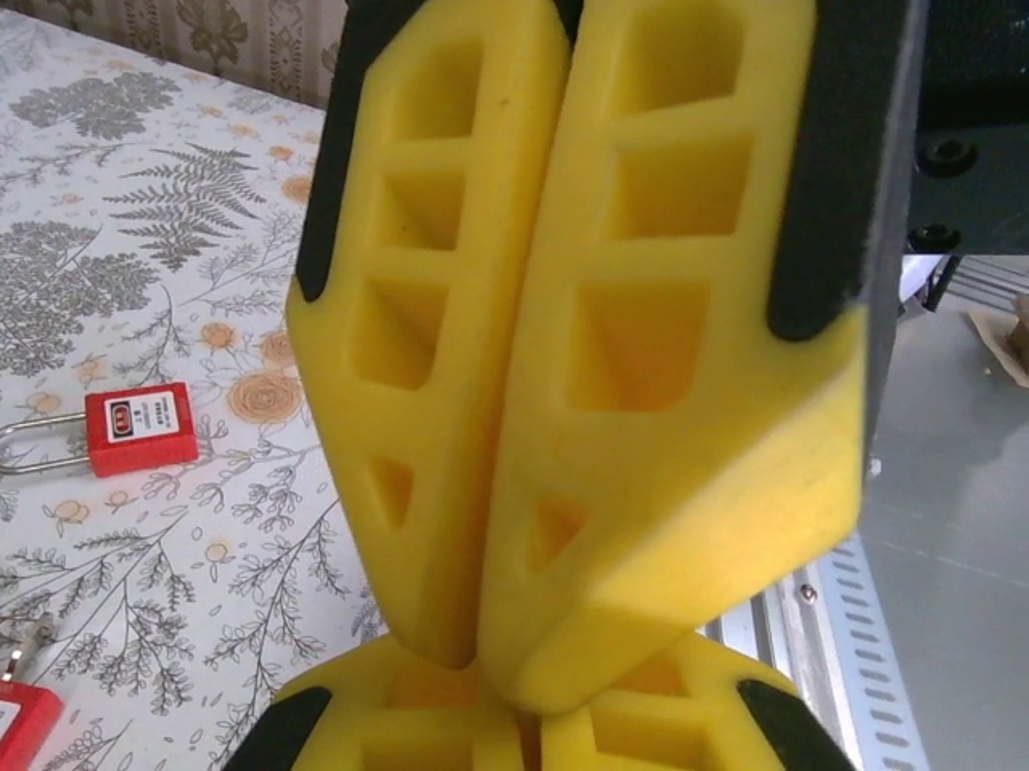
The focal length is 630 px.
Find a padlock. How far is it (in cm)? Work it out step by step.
Pixel: (137, 426)
Edge pixels: (90, 396), (101, 475)
Span in pixels = √((101 − 90)² + (475 − 396)²) = 80 px
Physical span ≈ 4.0 cm
Distance from the camera = focal length × physical span ÷ span in pixels = 630 × 4.0 ÷ 80 = 31.5 cm
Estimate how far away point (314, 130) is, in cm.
56.2
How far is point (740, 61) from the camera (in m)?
0.049
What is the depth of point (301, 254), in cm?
6.8
